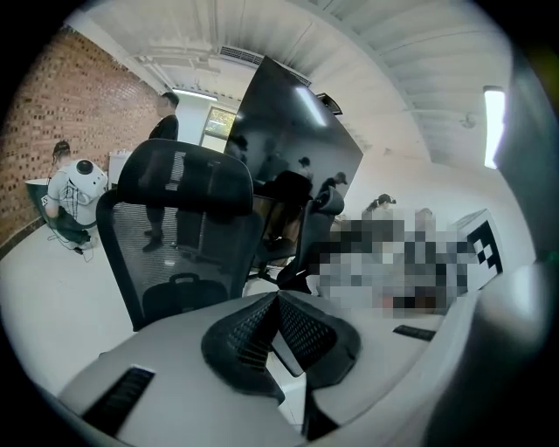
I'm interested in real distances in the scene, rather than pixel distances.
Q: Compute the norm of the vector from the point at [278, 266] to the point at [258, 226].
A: 99.1 cm
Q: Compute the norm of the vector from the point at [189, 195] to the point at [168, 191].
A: 4.8 cm
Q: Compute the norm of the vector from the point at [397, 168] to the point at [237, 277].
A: 372.1 cm
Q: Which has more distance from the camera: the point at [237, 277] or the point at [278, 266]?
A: the point at [278, 266]
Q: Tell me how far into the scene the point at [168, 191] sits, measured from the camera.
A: 23.6 cm
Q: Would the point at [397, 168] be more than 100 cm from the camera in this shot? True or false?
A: true
